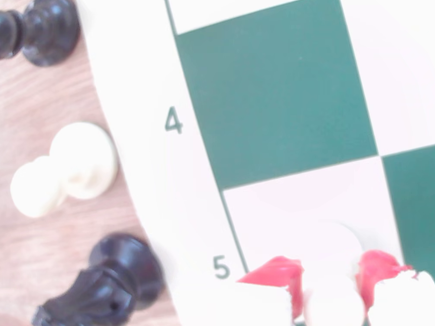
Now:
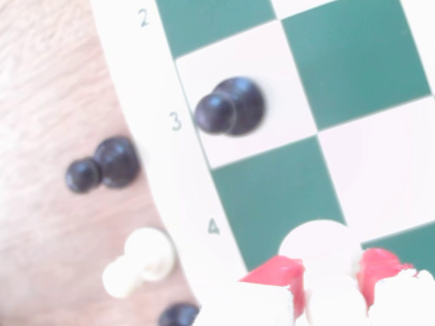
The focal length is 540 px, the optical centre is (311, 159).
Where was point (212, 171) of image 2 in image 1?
[179, 35]
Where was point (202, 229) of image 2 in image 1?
[157, 124]
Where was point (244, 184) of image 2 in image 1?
[224, 59]
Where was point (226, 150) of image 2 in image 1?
[202, 4]
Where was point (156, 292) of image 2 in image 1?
[89, 217]
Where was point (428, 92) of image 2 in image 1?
out of view
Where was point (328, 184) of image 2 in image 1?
[348, 64]
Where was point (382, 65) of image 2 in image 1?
out of view
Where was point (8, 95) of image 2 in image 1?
out of view
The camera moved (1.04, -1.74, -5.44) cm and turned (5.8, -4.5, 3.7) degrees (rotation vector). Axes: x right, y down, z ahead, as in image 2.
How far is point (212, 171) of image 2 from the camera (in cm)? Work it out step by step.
In image 1: (179, 35)
Lens distortion: too large to triangulate
Depth ≈ 17.1 cm
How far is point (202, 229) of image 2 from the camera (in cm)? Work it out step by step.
In image 1: (157, 124)
Lens distortion: too large to triangulate
Depth ≈ 17.6 cm
